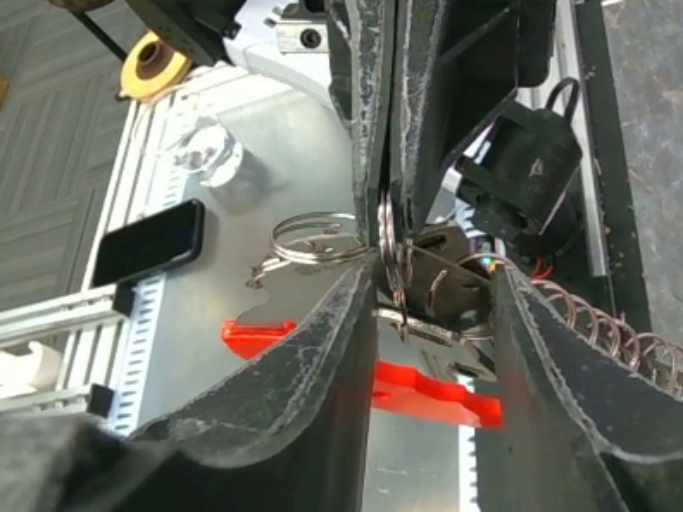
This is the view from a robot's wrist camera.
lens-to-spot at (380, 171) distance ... 0.142 m
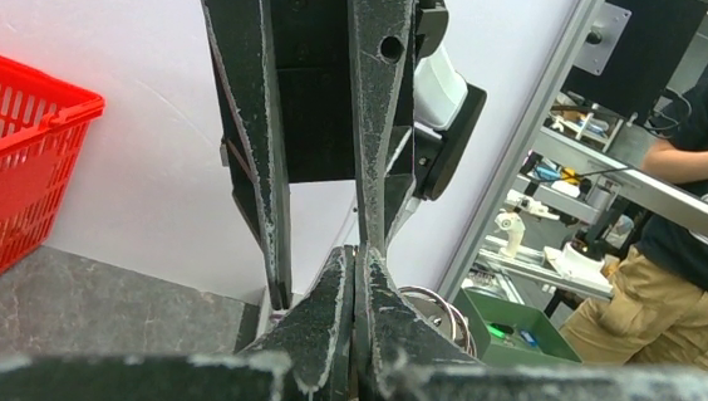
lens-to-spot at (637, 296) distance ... 1.507 m
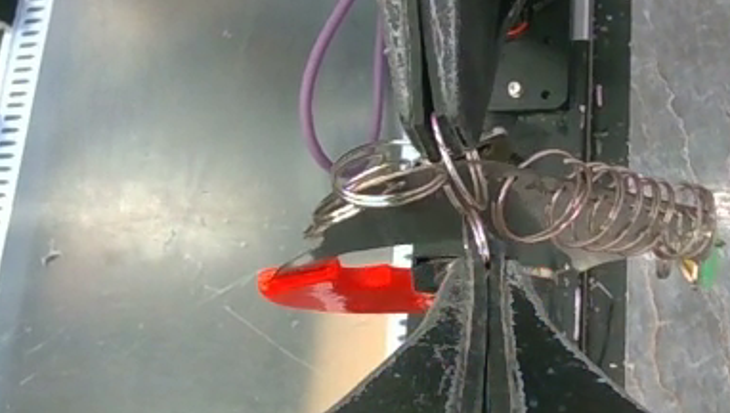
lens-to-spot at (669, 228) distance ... 0.198 m
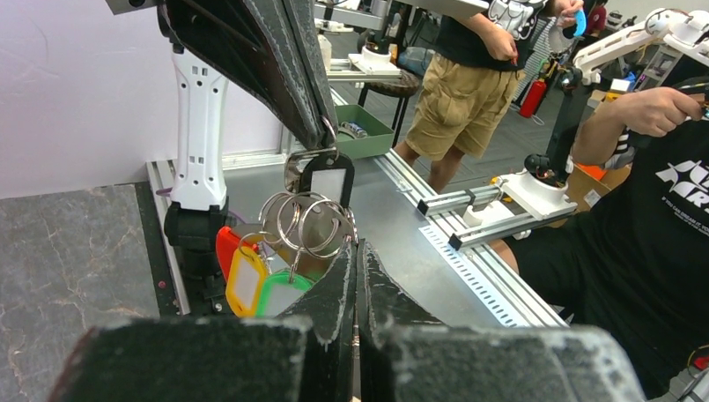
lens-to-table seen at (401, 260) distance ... 0.715 m
